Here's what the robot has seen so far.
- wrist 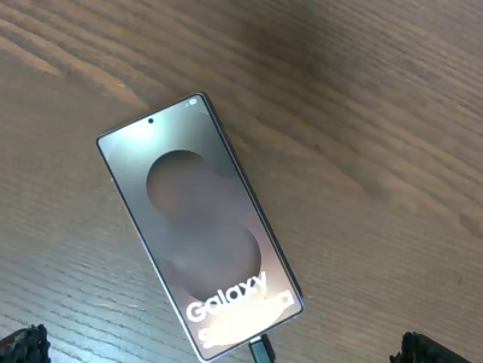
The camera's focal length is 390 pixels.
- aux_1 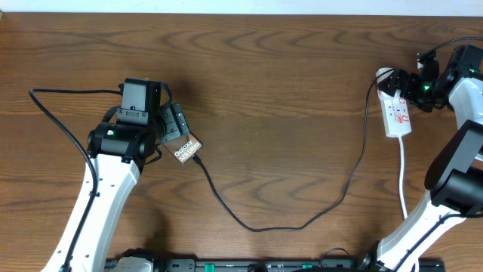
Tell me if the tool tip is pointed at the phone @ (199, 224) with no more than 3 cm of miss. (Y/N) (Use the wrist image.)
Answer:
N.
